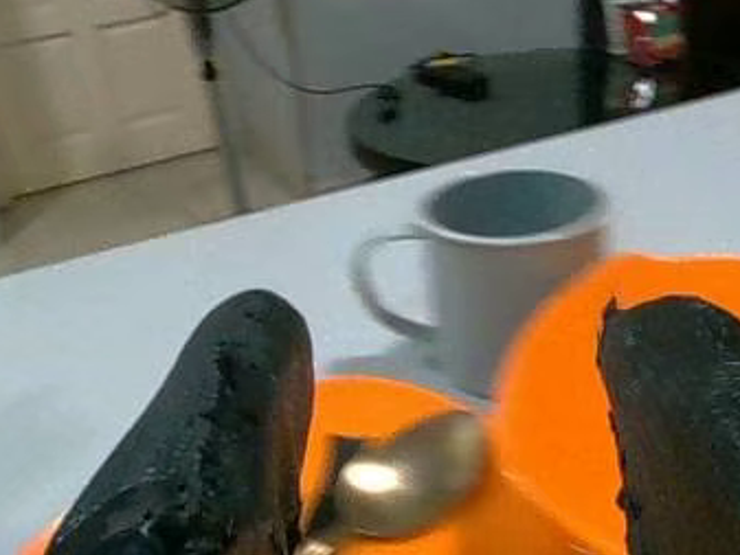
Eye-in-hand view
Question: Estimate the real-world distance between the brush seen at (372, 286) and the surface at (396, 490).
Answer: I can't tell, because I don't see any brush.

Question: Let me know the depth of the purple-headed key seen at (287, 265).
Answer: I can't tell, because I don't see any purple-headed key.

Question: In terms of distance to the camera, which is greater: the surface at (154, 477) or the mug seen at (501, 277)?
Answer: the mug seen at (501, 277)

